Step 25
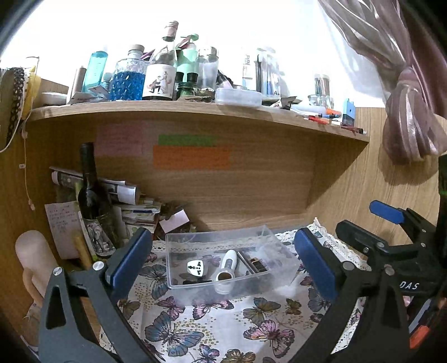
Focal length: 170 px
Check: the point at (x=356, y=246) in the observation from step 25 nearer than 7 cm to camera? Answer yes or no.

No.

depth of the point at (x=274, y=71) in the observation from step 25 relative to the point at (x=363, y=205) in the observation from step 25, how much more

My estimate is 5.3 cm.

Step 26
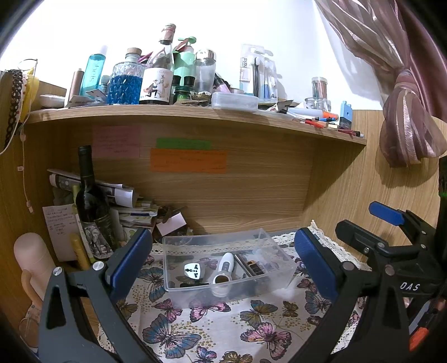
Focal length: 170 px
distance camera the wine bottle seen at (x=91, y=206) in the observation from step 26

It's about 23.9 cm away.

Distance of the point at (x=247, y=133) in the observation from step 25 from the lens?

46.7 cm, roughly.

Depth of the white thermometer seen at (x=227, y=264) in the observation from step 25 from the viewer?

Looks like 35.5 cm.

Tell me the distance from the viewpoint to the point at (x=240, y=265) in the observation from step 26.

Looks like 39.3 cm.

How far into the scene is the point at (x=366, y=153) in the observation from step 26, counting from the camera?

Roughly 33.1 cm.

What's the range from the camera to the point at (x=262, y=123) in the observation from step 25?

Depth: 28.1 cm.

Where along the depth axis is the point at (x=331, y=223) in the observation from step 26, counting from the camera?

The point at (x=331, y=223) in the observation from step 26 sits about 45.0 cm away.

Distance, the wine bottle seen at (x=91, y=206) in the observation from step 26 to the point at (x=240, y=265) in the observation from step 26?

About 36.0 cm apart.

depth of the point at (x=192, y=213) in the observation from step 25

The point at (x=192, y=213) in the observation from step 25 sits about 49.4 cm away.

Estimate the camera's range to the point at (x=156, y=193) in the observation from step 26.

About 45.0 cm from the camera.

